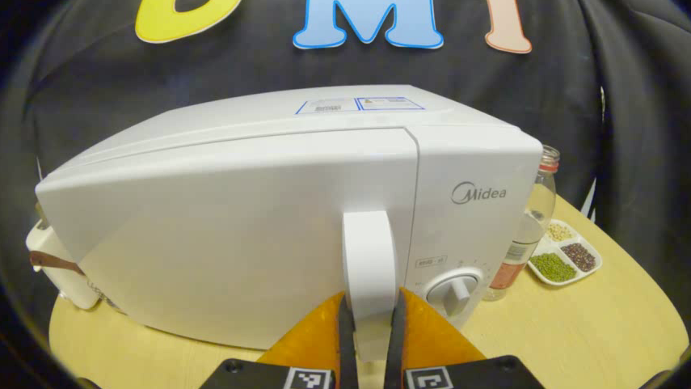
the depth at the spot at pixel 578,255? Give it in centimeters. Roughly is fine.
30 centimeters
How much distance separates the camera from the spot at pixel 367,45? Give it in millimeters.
505 millimeters
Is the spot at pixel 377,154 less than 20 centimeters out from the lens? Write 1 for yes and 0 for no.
1
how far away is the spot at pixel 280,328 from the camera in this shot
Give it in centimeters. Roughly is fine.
18 centimeters
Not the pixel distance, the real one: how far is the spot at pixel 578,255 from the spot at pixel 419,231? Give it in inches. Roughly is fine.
16 inches
